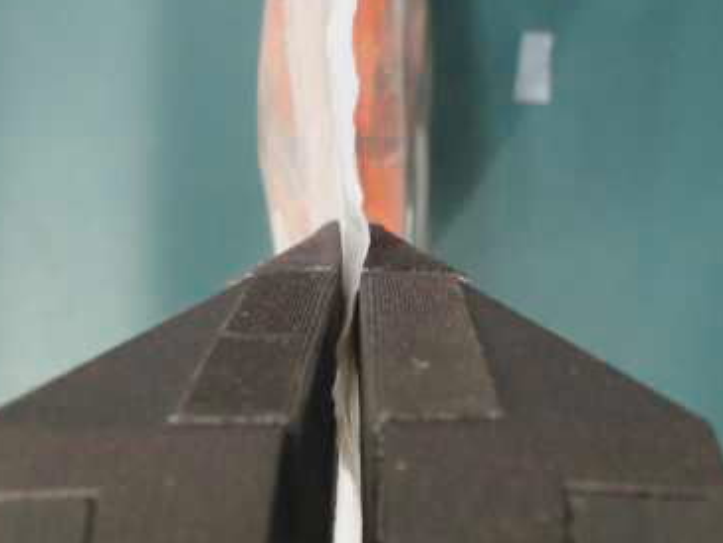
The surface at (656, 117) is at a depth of 34 cm.
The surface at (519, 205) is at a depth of 35 cm.
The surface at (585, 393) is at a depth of 9 cm.
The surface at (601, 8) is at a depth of 33 cm.
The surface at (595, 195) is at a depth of 35 cm.
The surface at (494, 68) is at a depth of 34 cm.
